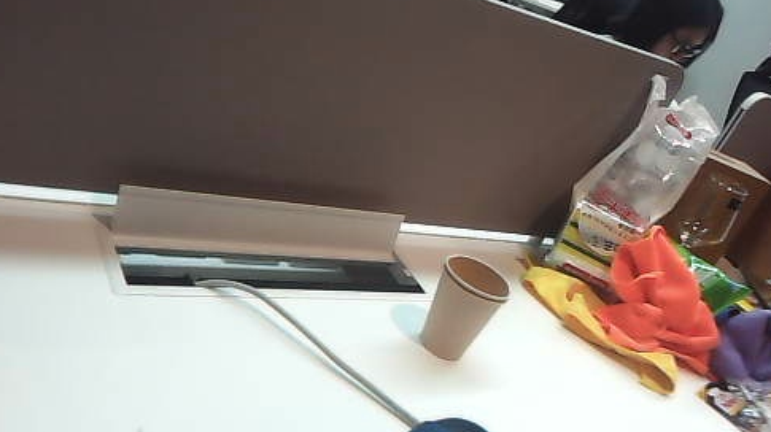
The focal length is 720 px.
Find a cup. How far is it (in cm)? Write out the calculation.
Pixel: (472, 291)
Opposite edges: (449, 359), (482, 262)
Span in pixels = sqrt((482 - 449)**2 + (359 - 262)**2) = 102 px
True span ~ 11.3 cm
Distance from the camera = focal length * true span / span in pixels = 720 * 11.3 / 102 = 79.8 cm
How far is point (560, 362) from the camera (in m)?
0.885
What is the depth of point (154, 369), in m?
0.618
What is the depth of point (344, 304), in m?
0.816
